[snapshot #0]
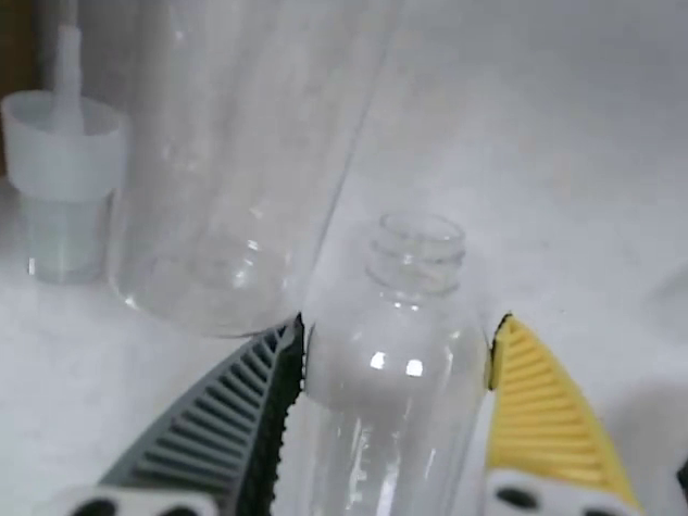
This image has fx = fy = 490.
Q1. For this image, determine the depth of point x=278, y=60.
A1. 116mm

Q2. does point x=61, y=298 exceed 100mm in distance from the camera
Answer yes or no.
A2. yes

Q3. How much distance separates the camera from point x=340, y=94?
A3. 117mm

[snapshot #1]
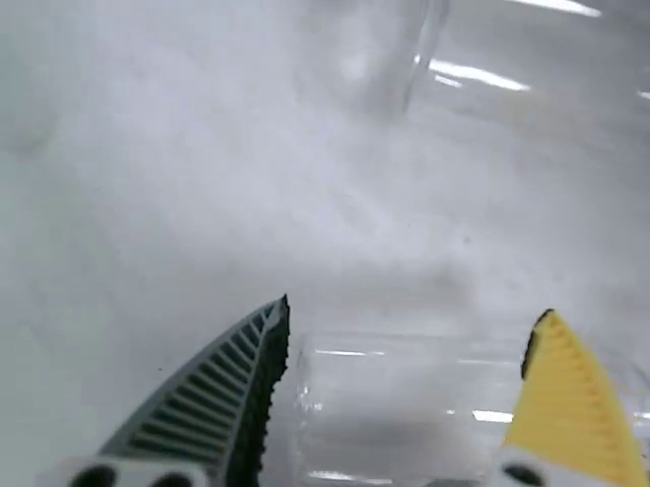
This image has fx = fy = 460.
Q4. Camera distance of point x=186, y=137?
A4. 134mm

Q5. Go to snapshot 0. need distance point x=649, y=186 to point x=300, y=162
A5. 84mm

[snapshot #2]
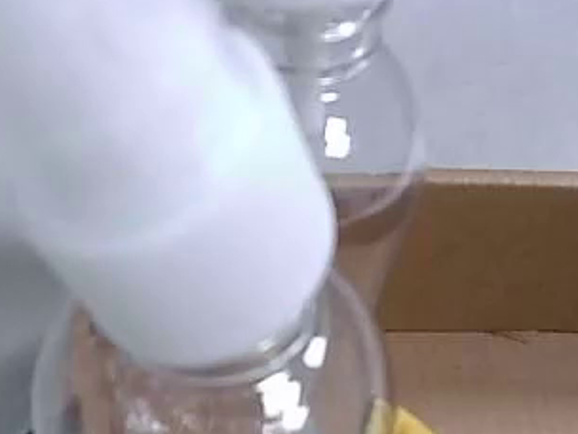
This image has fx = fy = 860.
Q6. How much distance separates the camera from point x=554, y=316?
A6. 212mm

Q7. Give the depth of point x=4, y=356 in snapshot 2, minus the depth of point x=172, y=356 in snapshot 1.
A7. 36mm

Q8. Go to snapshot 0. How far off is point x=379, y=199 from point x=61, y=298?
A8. 102mm

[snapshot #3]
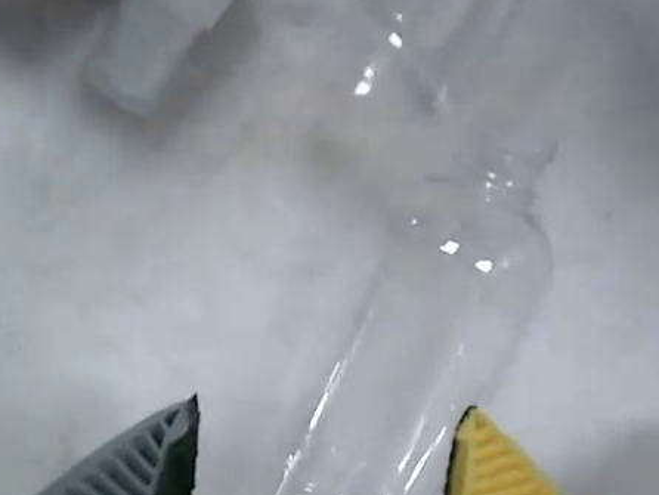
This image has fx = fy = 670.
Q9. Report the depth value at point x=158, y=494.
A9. 91mm

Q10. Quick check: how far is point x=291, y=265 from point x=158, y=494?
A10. 88mm

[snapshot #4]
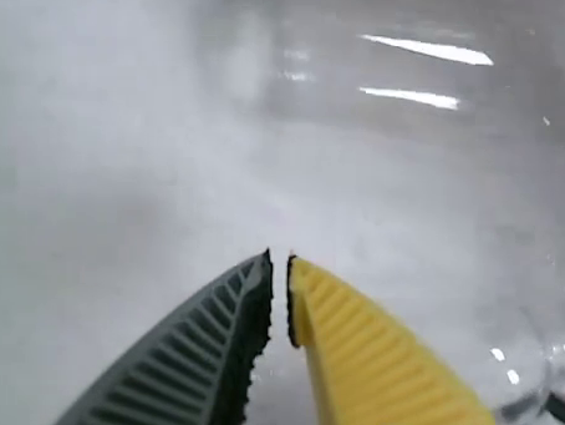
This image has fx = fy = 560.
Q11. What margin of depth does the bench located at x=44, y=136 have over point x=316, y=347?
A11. 90mm

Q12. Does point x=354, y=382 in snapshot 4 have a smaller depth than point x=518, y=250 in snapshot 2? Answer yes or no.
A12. yes

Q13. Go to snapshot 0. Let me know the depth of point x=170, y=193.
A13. 133mm

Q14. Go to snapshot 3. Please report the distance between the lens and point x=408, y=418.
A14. 188mm

